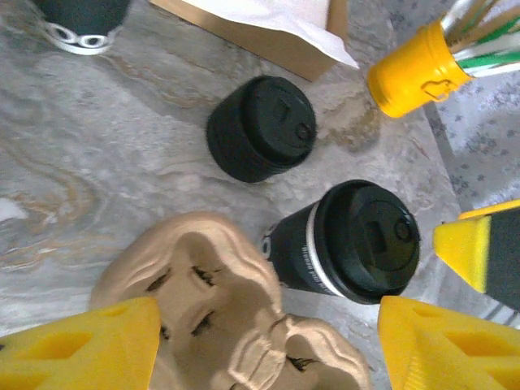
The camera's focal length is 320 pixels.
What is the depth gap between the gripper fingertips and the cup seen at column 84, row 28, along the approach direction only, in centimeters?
19.5 centimeters ahead.
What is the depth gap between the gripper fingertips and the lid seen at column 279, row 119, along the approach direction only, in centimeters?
21.0 centimeters ahead.
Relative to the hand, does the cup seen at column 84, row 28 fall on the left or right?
Left, no doubt.
